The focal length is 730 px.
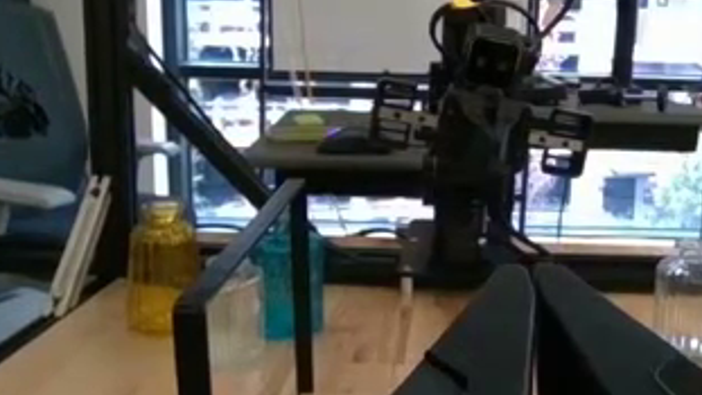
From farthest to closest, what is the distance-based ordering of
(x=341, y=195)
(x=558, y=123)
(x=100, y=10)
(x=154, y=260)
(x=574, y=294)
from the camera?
(x=341, y=195), (x=100, y=10), (x=154, y=260), (x=558, y=123), (x=574, y=294)

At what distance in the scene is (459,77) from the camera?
0.624 meters

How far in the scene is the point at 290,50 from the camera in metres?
3.349

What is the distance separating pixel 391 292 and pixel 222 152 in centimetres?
22.6

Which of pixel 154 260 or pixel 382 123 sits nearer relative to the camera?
pixel 382 123

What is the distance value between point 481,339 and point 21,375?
0.601 metres

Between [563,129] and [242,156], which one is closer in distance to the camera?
[563,129]

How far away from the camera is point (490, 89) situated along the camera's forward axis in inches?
23.90

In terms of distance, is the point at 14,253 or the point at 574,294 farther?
the point at 14,253

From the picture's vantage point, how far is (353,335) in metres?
0.663

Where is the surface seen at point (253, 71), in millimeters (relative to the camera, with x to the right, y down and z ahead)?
(-447, -609, 3595)

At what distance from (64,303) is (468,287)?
15.40 inches

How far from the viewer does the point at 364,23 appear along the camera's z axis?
3.265 metres

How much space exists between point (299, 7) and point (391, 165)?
2.347 meters

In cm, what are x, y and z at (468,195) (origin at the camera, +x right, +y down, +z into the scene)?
(12.6, -0.2, 76.2)

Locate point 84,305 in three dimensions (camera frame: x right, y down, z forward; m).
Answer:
(-0.247, 0.102, 0.740)

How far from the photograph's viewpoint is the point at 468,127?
1.896 feet

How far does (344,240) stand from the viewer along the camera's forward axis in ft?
2.937

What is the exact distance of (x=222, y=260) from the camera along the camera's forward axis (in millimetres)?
289

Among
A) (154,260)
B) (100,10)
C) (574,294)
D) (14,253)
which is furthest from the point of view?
(14,253)

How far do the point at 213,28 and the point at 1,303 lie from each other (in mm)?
2948

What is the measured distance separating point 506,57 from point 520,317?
548mm

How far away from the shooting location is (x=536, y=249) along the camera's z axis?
784 mm
